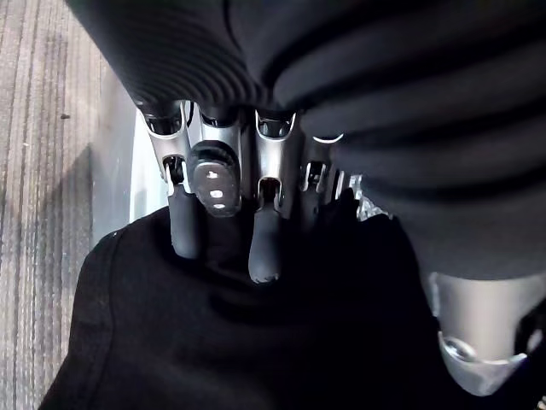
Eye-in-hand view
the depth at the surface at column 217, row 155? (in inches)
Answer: 3.2in.
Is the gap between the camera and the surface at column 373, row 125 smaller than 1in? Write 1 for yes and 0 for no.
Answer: 0
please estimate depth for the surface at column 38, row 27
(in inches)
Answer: 13.2in.
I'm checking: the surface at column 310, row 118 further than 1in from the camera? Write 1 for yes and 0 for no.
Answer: 1
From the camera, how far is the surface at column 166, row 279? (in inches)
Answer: 4.5in.
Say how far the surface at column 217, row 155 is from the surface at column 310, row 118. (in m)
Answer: 0.031m.
